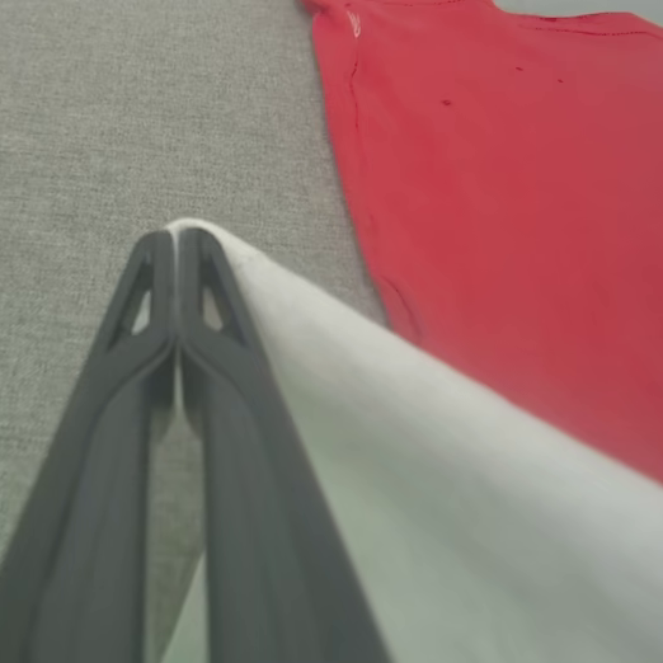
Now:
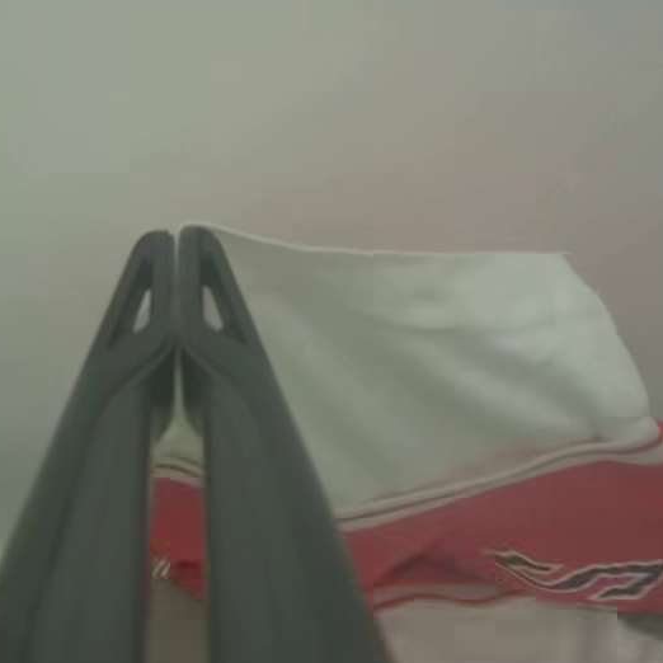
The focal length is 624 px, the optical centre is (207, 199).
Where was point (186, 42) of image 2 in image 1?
out of view
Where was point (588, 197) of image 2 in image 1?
out of view
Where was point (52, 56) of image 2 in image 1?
out of view
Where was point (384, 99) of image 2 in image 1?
out of view
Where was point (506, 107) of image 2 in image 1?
out of view
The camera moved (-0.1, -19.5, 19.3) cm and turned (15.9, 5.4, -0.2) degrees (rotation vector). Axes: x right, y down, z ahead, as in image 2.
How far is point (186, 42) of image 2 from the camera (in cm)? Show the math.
Same point in image 1: out of view, so can't triangulate
Estimated depth ≈ 27.7 cm
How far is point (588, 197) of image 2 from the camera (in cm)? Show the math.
Same point in image 1: out of view, so can't triangulate
Estimated depth ≈ 32.1 cm
